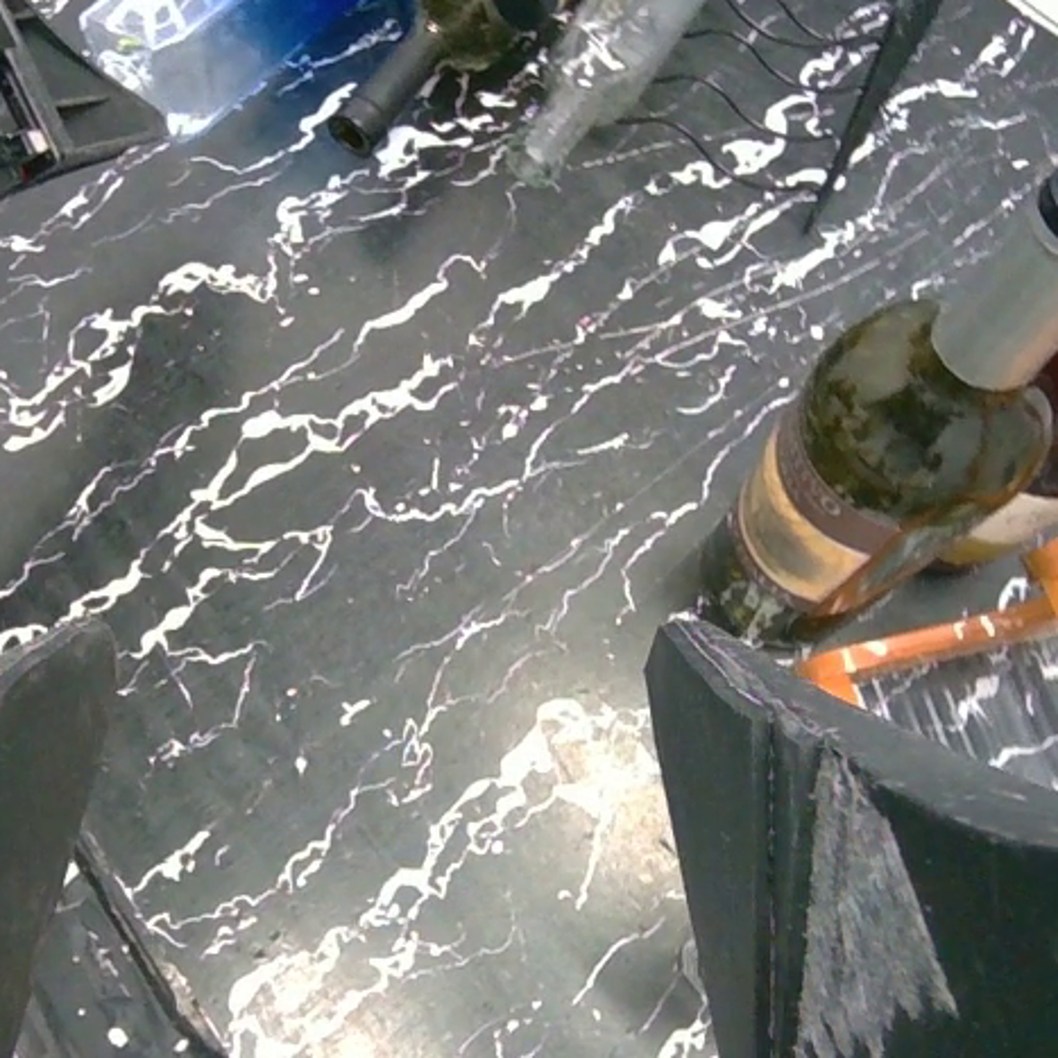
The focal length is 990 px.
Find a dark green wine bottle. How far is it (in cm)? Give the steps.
Position in the image: (909, 436)
Opposite edges: (886, 308), (1024, 484)
Apparent size = √((1024 - 886)² + (484 - 308)²) = 224 px
Actual size ≈ 6.7 cm
Distance from the camera = focal length × actual size / apparent size = 990 × 6.7 / 224 = 29.6 cm
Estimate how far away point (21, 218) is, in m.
0.580
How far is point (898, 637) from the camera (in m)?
0.423
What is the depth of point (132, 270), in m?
0.563
